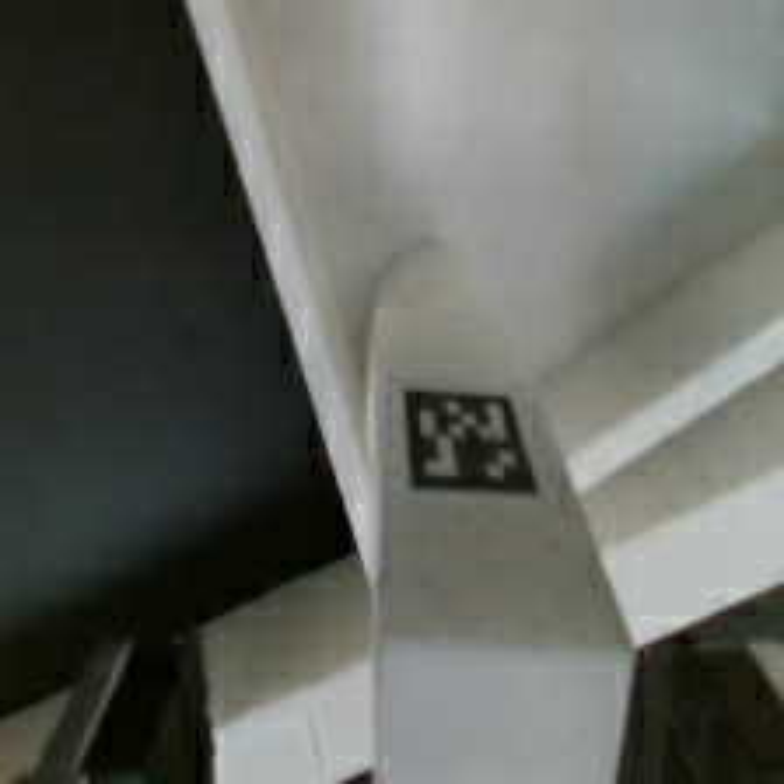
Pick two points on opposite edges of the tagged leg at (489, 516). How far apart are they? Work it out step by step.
Real span ≈ 2.9 cm
Opposite edges: (374, 519), (580, 515)
Apparent span = √((580 - 374)² + (519 - 515)²) = 206 px
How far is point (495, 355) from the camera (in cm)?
10.9
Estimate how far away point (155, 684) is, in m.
0.075
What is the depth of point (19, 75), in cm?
13.4
